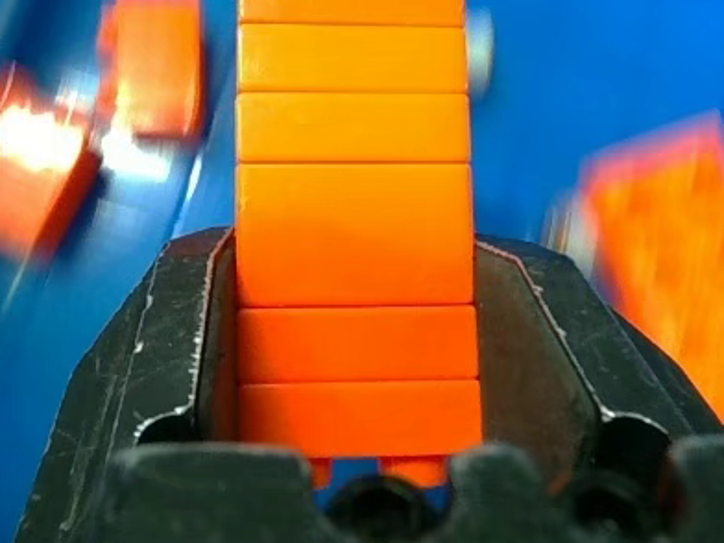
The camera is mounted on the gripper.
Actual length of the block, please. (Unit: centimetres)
Probably 3.2 cm.
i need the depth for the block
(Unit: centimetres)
Around 9.7 cm.
